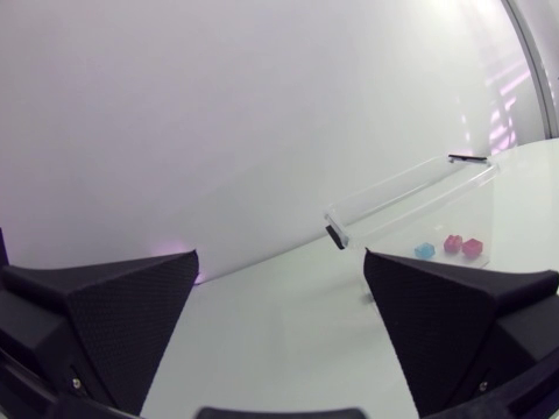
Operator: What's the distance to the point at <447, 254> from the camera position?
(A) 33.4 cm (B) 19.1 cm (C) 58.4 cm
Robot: A
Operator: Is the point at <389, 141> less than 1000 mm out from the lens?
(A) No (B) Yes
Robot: B
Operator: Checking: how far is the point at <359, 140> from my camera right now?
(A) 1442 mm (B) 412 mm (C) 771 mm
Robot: C
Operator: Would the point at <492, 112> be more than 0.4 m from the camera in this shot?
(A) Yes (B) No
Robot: A
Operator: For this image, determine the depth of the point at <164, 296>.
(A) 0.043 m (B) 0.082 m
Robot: B
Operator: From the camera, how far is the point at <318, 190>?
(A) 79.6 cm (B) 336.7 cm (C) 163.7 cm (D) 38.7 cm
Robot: A
